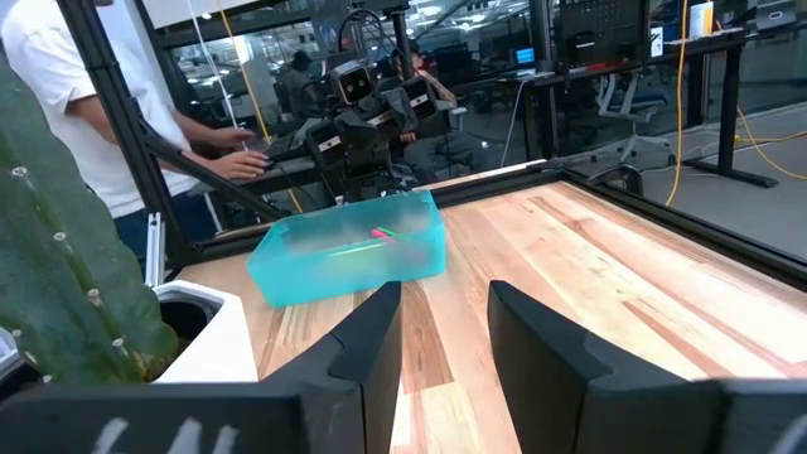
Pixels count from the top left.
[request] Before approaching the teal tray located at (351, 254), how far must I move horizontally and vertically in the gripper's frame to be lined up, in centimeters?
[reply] left: 8.7 / down: 15.3
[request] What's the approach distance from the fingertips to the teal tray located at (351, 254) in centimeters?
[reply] 36.5
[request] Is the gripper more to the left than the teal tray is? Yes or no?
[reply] No
